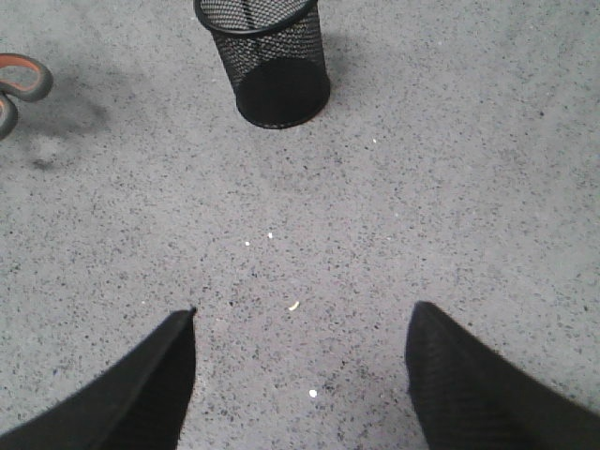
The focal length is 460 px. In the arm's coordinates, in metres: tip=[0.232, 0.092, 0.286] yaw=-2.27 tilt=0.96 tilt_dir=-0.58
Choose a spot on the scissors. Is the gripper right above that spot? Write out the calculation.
Scissors: pixel (32, 93)
Going straight down, the gripper lands at: (359, 439)
Error right in the image ~ -0.231 m
Error up in the image ~ 0.254 m
Image right, in the arm's axes = (cos(yaw), sin(yaw)) = (cos(-2.27), sin(-2.27)) = (-0.644, -0.765)
Image up, in the arm's axes = (-sin(yaw), cos(yaw)) = (0.765, -0.644)
Move = error right * image right + error up * image up = -0.231 * (-0.644, -0.765) + 0.254 * (0.765, -0.644) = (0.343, 0.013) m
Goal = tip + move = (0.232, 0.092) + (0.343, 0.013) = (0.575, 0.105) m
Length of the move = sqrt(0.343**2 + 0.013**2) = 0.343 m
Lined up (within 0.02 m)? 0.343 >= 0.02, so no
